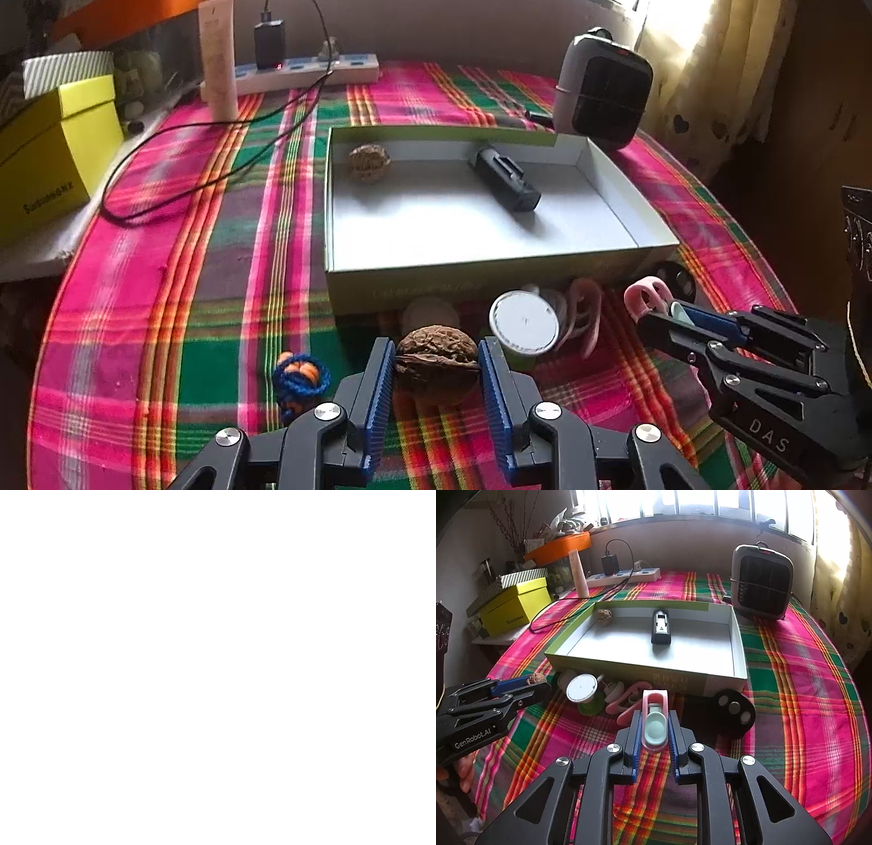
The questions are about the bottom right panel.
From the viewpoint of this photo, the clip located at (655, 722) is 4 inches away.
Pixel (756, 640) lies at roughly 9 inches from the camera.
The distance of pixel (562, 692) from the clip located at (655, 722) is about 6 inches.
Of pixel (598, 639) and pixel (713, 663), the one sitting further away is pixel (598, 639).
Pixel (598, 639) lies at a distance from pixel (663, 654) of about 4 inches.
